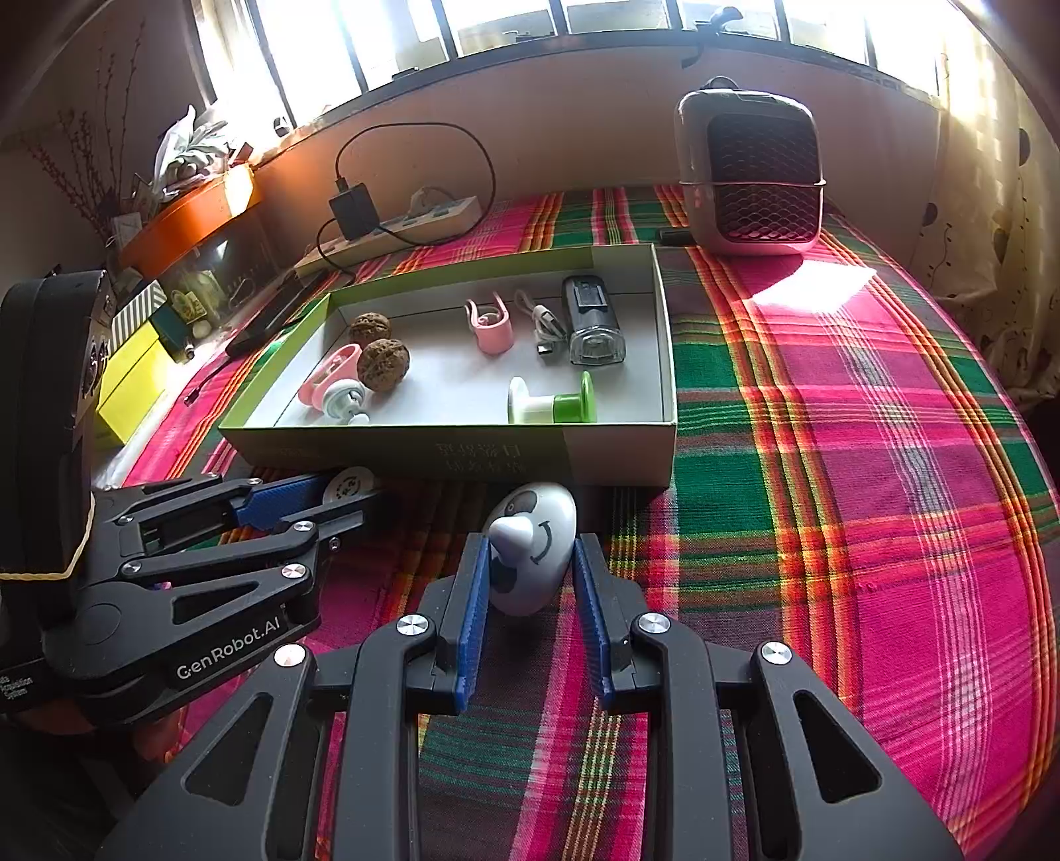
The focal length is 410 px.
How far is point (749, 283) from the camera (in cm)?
23.2
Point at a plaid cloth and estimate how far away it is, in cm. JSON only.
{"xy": [859, 503], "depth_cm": 12.0}
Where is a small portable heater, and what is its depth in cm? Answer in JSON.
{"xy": [752, 183], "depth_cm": 20.5}
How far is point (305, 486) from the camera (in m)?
0.156
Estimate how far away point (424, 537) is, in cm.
15.8
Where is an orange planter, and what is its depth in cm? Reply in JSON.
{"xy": [237, 195], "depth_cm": 40.5}
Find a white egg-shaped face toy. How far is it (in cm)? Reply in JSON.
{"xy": [531, 527], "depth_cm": 12.0}
